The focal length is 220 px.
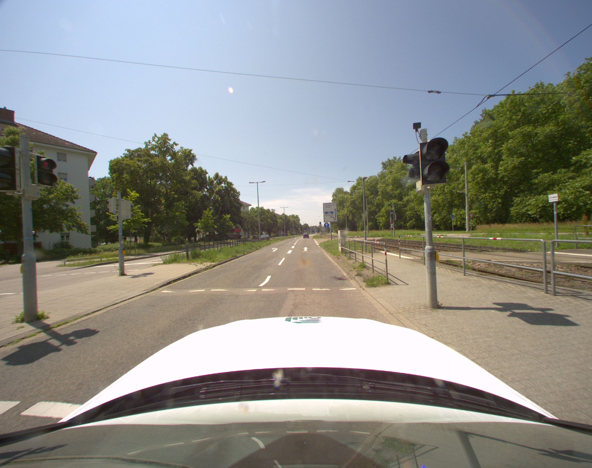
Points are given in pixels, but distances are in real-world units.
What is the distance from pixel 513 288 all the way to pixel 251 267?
853 cm

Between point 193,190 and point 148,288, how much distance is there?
114 ft

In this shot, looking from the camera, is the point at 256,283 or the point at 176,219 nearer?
the point at 256,283

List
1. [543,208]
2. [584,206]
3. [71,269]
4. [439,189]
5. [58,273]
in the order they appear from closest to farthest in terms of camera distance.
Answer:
1. [58,273]
2. [71,269]
3. [584,206]
4. [543,208]
5. [439,189]

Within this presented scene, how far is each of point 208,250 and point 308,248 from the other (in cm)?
1008

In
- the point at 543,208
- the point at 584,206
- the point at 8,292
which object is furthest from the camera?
the point at 543,208

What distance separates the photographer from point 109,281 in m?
7.21

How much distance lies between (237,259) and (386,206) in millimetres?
64267

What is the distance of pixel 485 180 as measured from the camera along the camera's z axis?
119ft

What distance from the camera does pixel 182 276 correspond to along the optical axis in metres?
7.85

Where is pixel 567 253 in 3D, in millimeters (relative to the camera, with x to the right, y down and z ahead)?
(10786, 832, 8940)

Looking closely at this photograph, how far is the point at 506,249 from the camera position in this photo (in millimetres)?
10844

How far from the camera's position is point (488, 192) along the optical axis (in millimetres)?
35420

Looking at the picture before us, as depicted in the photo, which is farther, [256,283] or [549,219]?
[549,219]

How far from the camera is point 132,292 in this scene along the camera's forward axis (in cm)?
586

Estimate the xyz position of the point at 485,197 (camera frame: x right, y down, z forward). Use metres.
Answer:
(30.02, -5.59, 35.80)

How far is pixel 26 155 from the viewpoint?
4031 mm

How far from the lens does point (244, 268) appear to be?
32.6 ft

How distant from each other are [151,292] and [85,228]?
25852 mm

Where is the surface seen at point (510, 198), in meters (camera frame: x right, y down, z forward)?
(32.73, -5.26, 34.45)

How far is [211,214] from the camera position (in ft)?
145

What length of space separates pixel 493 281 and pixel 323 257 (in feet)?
29.6

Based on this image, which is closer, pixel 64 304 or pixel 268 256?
pixel 64 304
